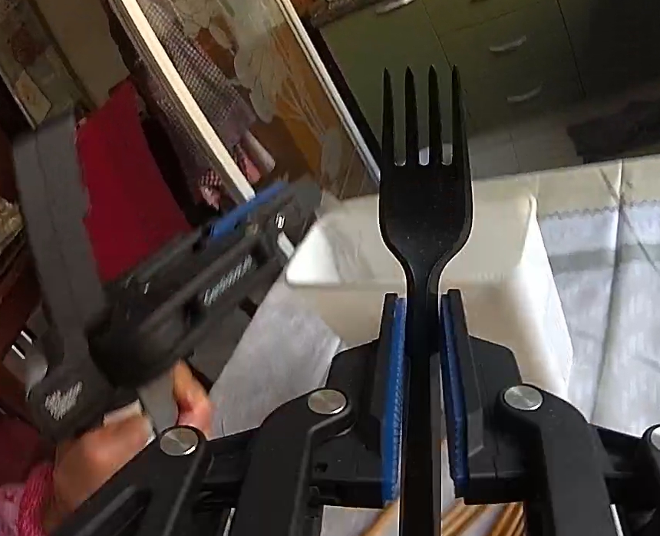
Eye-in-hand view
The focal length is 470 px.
Q: Depth estimate for the black plastic fork at (425, 197), please. (Unit: cm)
A: about 13.1cm
Q: Please estimate how far point (602, 205) lies from point (346, 140). (Unit: cm)
A: about 142.6cm
Q: What distance is the white holder at (508, 273) from the camera at? (Unit: cm)
A: about 19.9cm
